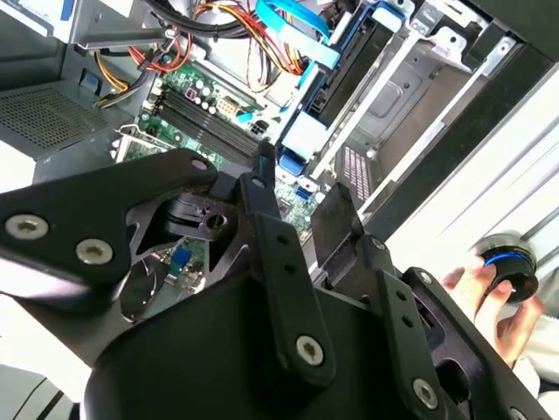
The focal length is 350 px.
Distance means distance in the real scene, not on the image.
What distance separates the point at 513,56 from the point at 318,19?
0.126 meters

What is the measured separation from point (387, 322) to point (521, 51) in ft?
0.562

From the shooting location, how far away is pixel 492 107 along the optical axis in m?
0.188

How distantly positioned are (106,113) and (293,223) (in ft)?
0.825

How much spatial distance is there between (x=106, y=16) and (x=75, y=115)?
0.145 m

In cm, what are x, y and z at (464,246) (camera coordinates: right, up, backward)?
(22.7, -4.7, -42.0)

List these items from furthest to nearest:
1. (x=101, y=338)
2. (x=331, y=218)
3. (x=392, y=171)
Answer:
(x=392, y=171) → (x=331, y=218) → (x=101, y=338)

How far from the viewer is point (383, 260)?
115mm

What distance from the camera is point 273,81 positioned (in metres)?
0.357

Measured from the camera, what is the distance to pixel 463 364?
0.094 meters

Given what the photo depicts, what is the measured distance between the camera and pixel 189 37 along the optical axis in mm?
340

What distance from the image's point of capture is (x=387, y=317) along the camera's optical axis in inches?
3.31

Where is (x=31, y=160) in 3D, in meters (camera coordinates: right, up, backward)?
(-0.203, 0.039, -0.281)

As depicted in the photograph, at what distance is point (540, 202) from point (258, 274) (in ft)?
1.374

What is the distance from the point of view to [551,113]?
1.102 ft

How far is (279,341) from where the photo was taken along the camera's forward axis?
0.207 ft

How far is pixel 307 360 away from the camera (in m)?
0.063

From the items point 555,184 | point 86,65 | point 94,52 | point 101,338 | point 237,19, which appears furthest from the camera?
point 86,65

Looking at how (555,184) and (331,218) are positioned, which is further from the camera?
(555,184)

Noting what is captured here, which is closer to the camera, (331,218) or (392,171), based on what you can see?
(331,218)

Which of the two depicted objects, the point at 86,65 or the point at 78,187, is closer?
the point at 78,187

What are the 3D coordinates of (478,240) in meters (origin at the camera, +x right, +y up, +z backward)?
(0.240, -0.039, -0.412)

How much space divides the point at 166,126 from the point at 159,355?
1.246 ft
